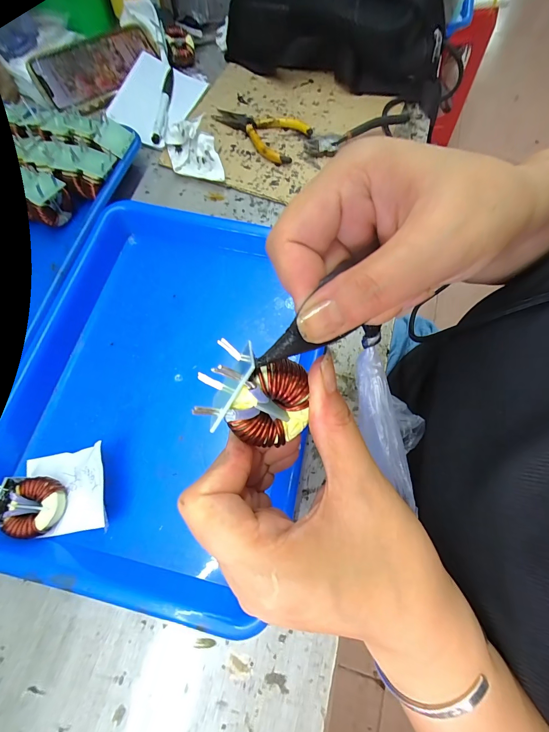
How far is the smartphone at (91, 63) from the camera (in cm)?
40.6
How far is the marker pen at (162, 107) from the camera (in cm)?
39.3
